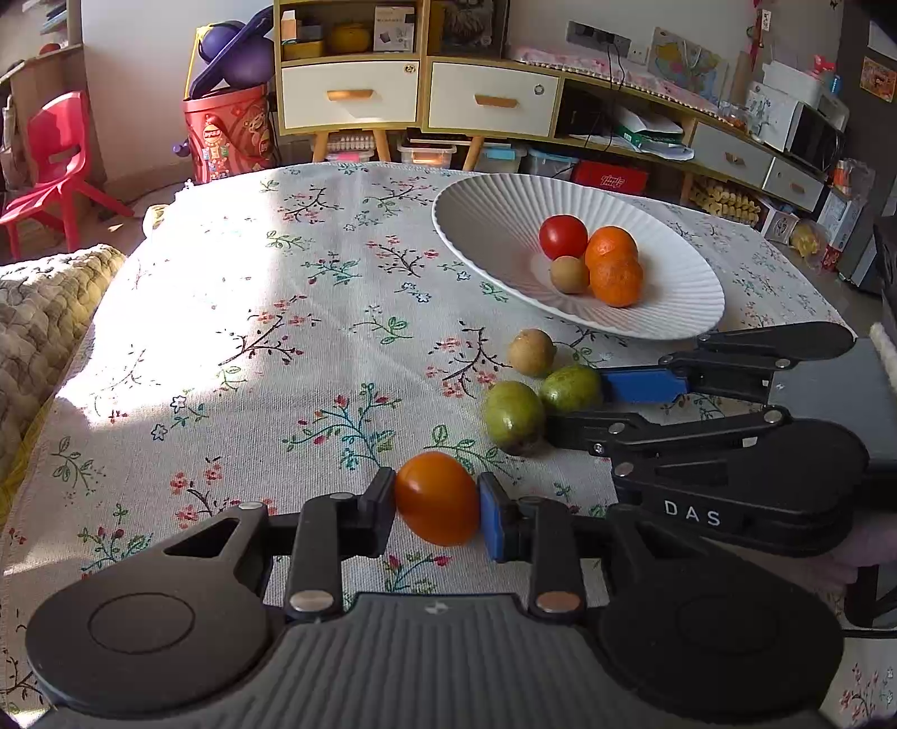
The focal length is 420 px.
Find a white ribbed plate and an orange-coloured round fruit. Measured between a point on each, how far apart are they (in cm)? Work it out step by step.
White ribbed plate: pixel (490, 218), depth ≈ 28.8 cm
Orange-coloured round fruit: pixel (437, 502), depth ≈ 13.6 cm
Offset across the image ≈ 16.5 cm
Depth offset = 28.8 - 13.6 = 15.2 cm
Total distance = √(offset across the image² + depth offset²) = √(16.5² + 15.2²) = 22.4 cm
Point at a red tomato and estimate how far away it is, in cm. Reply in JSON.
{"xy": [562, 234], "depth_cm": 27.5}
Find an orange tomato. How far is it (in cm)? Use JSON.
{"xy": [609, 239], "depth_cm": 26.0}
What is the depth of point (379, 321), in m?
0.239
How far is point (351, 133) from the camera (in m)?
1.015
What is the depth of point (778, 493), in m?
0.081
